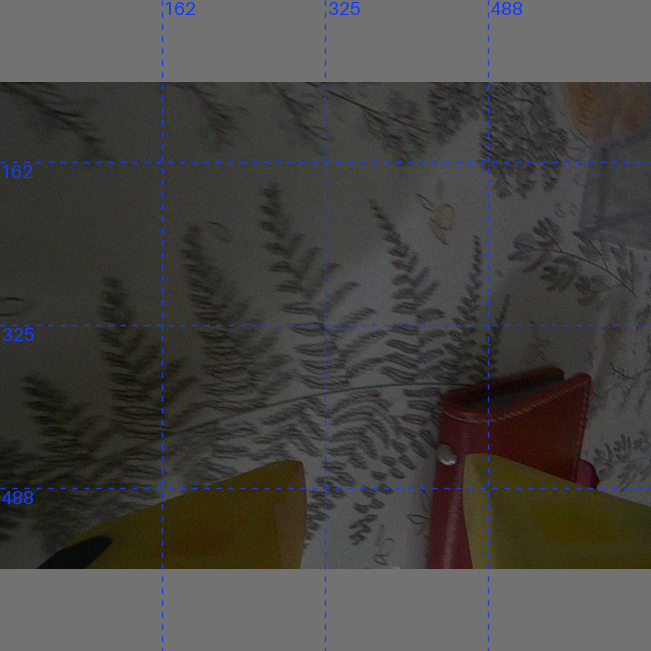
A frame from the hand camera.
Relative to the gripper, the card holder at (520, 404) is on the right.
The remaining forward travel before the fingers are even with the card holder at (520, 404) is five centimetres.
